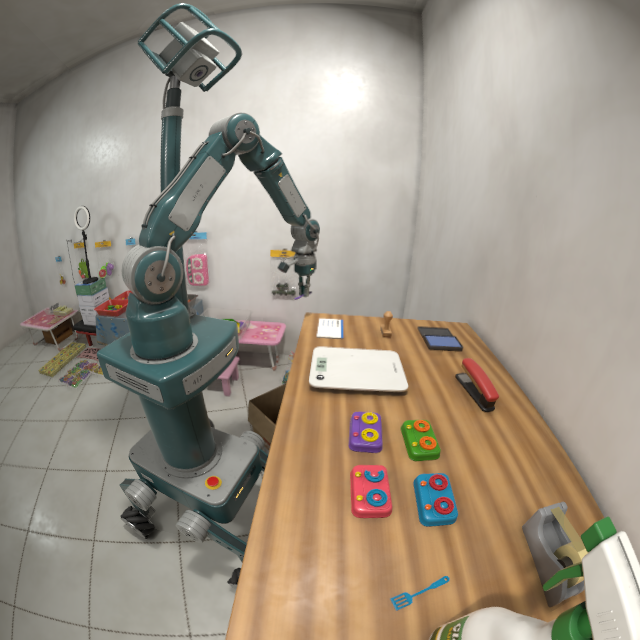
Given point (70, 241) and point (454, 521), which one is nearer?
point (454, 521)

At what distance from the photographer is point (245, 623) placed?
7.69 inches

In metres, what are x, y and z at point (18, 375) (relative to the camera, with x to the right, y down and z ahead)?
(-2.546, 0.469, 1.510)

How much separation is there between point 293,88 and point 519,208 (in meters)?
1.554

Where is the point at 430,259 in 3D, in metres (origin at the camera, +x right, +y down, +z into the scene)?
(0.586, -0.321, 1.462)

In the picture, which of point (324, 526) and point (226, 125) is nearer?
point (324, 526)

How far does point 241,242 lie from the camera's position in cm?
186.8

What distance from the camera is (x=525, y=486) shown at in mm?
361

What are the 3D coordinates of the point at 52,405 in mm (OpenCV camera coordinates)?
(-1809, 578, 1343)

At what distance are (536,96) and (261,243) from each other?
1701 millimetres

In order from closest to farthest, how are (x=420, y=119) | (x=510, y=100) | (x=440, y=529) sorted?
(x=440, y=529)
(x=510, y=100)
(x=420, y=119)

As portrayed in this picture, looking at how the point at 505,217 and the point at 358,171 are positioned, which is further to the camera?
the point at 358,171

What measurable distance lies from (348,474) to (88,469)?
144.4 cm

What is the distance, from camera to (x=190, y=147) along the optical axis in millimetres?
1604

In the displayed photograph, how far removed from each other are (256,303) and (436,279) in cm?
123.1

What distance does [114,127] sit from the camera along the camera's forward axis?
151.0cm

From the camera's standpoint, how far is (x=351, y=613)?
21.6cm

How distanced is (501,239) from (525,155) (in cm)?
27.3

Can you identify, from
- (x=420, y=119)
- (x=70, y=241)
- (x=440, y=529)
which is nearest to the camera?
(x=440, y=529)

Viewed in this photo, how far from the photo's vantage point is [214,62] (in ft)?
1.763

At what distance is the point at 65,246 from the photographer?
6.284ft

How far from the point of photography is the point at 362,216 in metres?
1.758

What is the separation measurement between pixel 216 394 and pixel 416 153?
195.7 cm
